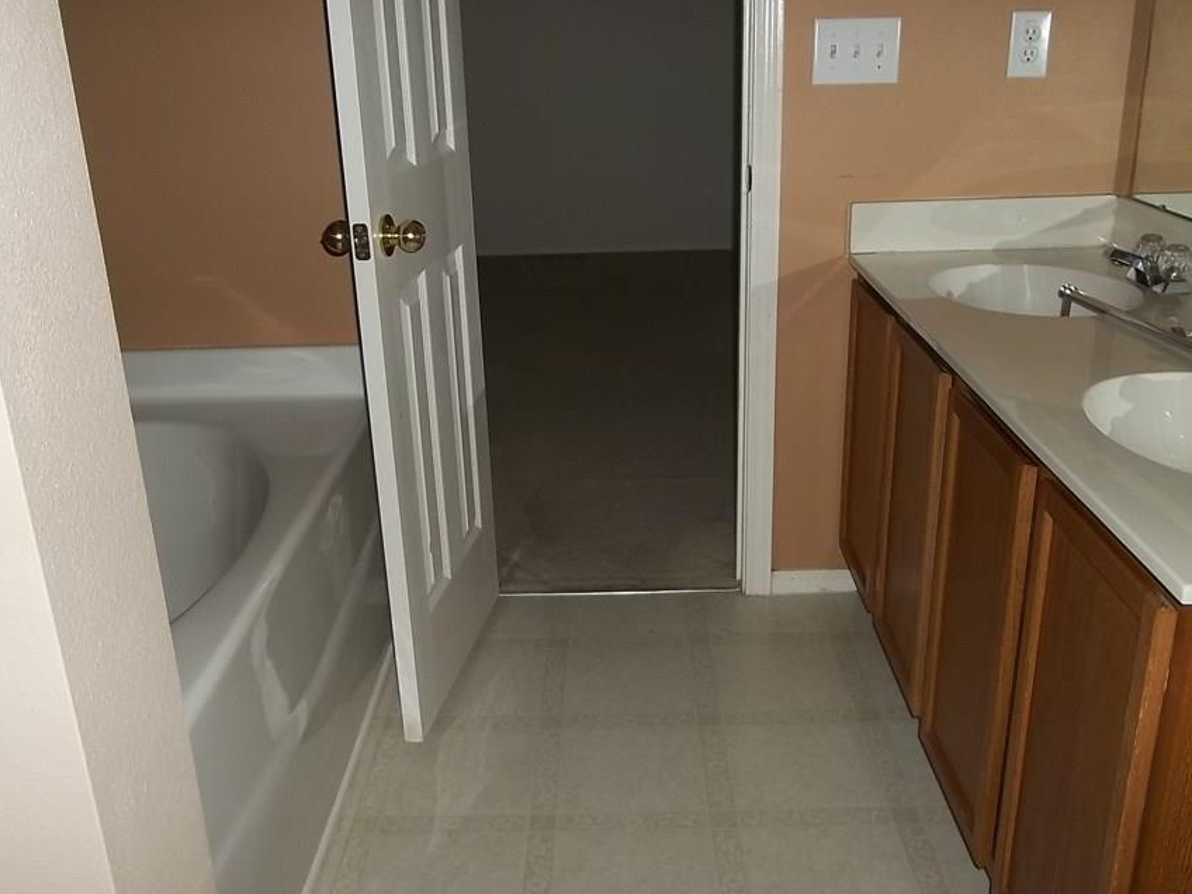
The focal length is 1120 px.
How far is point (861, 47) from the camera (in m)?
2.165
